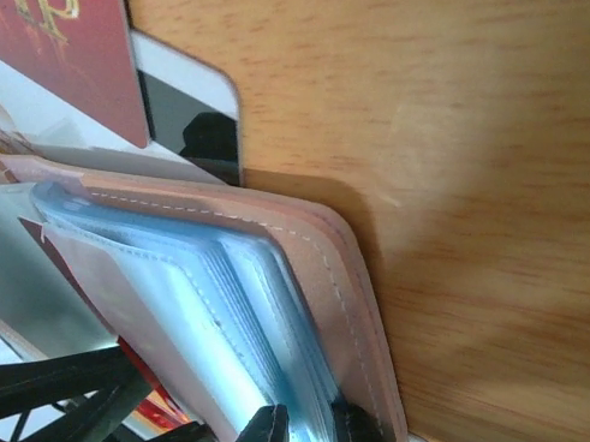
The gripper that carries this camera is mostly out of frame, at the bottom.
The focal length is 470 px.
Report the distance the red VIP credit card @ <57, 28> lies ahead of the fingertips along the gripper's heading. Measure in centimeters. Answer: 0.5 cm
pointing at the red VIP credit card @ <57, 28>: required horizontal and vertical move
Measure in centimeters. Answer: left by 3.8 cm, up by 7.3 cm
